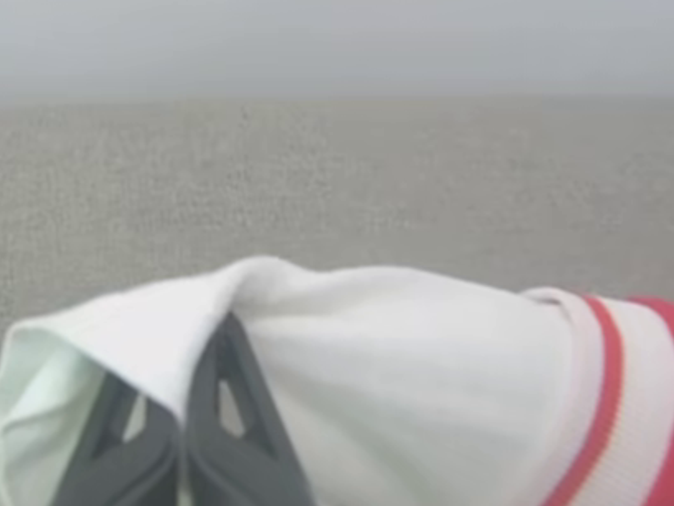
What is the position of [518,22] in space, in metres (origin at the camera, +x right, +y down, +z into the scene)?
(0.131, -0.170, 0.623)

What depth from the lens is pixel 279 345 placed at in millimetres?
108

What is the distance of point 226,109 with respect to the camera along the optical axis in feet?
1.381

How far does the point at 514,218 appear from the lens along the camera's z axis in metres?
0.372

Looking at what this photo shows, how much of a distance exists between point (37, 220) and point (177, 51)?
27.5 cm

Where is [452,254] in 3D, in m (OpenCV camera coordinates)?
(0.046, 0.001, 0.341)

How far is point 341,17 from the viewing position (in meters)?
0.584

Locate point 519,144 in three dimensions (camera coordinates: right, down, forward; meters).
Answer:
(0.090, -0.055, 0.425)

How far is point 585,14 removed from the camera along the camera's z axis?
2.080 ft

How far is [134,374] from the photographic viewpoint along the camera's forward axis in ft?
0.277

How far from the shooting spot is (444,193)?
0.379 meters

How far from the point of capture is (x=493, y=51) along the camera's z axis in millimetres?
636

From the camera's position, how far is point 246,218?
0.345m
